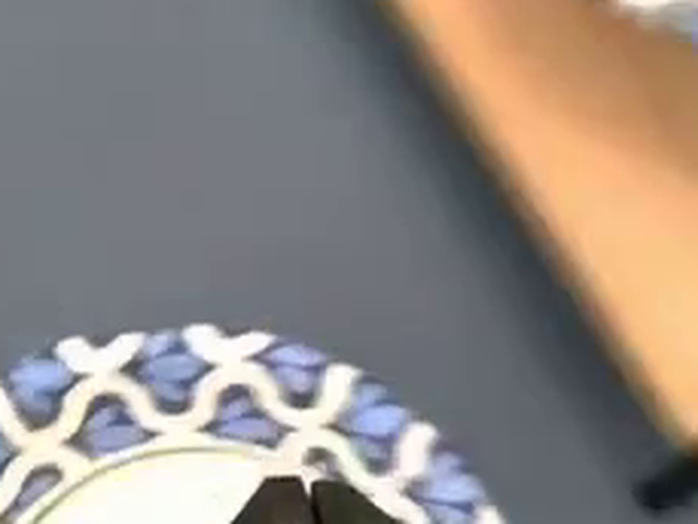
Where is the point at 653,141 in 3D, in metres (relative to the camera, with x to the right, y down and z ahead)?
(0.092, -0.036, 0.321)

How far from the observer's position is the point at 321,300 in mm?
336

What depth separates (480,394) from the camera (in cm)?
32.5

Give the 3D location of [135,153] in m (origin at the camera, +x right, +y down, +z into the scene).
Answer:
(-0.079, -0.040, 0.359)

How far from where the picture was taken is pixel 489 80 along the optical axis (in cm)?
33.0

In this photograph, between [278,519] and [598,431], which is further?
[598,431]

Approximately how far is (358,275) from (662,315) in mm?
99

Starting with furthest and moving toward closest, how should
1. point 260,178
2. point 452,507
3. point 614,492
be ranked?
point 260,178
point 614,492
point 452,507

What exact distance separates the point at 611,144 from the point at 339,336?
0.339 ft

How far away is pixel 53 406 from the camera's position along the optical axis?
271 millimetres

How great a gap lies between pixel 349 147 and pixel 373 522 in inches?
11.15

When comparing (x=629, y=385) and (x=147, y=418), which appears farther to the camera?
(x=629, y=385)

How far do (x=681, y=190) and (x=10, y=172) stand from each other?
22.7 centimetres

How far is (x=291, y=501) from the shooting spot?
0.095 meters

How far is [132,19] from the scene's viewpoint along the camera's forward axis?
390 millimetres

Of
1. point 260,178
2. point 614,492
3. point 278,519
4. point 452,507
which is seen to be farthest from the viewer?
point 260,178

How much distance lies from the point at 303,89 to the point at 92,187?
0.088 metres

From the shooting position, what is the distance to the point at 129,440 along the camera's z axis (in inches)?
11.03

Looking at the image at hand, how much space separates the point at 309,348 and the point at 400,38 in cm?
13.4

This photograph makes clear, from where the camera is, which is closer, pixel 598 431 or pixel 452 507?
pixel 452 507

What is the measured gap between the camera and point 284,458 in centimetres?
28.4

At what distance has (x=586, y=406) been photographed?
1.068ft

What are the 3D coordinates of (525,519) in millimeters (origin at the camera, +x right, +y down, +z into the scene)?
(54, 80, 307)
